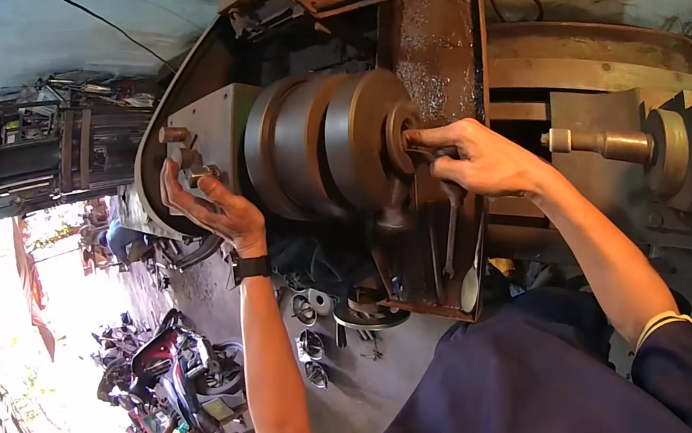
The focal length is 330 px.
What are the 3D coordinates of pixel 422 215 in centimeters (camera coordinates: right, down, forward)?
(12.2, -0.2, 51.5)

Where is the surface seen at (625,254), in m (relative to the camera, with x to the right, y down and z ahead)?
(0.254, 0.029, 0.216)

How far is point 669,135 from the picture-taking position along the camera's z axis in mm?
153

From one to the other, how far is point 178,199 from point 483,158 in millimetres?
313

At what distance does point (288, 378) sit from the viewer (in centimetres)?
34.5

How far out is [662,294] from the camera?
19.4 centimetres

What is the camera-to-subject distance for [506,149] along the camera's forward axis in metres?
0.26

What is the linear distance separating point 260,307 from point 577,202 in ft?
1.17

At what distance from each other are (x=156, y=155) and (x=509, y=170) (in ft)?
1.78

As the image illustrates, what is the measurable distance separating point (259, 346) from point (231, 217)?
5.95 inches

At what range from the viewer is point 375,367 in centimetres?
159.8

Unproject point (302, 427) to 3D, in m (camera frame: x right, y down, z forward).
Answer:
(-0.061, 0.242, 0.321)

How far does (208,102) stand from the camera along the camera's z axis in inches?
15.74

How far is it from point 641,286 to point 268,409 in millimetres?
420

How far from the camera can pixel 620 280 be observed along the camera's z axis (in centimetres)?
21.7

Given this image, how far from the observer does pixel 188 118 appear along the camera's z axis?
1.422 feet

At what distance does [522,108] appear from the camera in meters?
0.46
